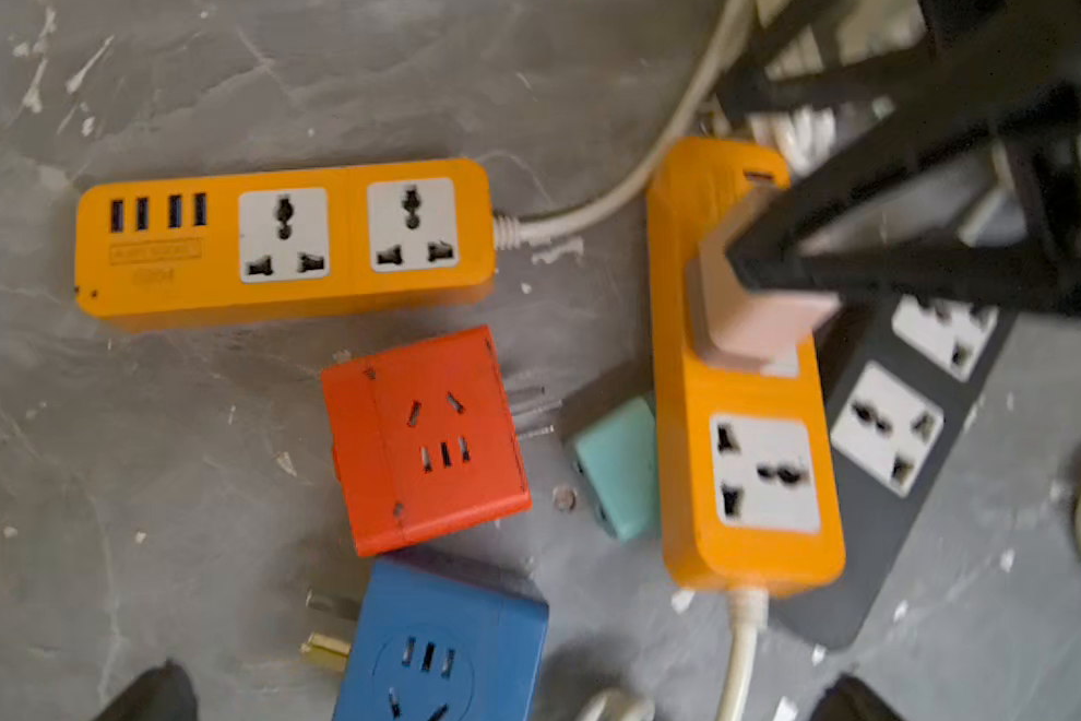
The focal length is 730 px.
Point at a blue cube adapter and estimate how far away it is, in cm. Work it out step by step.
Location: (438, 686)
Endpoints: (351, 650), (531, 699)
Size in the image = sqrt((531 - 351)^2 + (699 - 650)^2) = 187 px
Physical size: about 5.7 cm
Depth = focal length * physical size / size in the image = 730 * 5.7 / 187 = 22.3 cm
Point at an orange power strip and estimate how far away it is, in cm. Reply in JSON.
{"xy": [687, 484], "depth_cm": 22.0}
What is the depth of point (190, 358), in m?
0.30
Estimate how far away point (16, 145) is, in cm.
31.3
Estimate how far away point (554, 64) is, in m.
0.33
